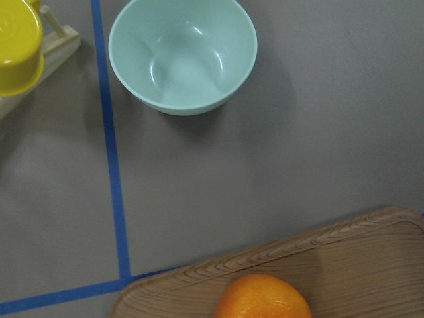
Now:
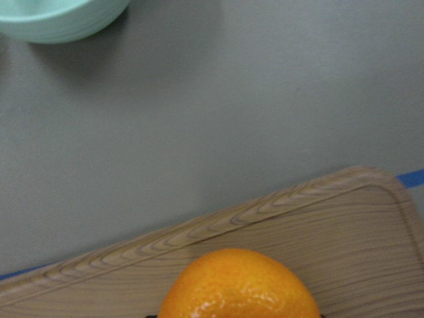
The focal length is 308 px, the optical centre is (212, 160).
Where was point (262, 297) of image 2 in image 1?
moved
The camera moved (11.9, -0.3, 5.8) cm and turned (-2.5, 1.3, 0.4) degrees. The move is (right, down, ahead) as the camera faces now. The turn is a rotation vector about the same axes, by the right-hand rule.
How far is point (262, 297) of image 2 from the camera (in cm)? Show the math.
In image 1: it moved, so can't triangulate
Depth by eye ≈ 12.9 cm
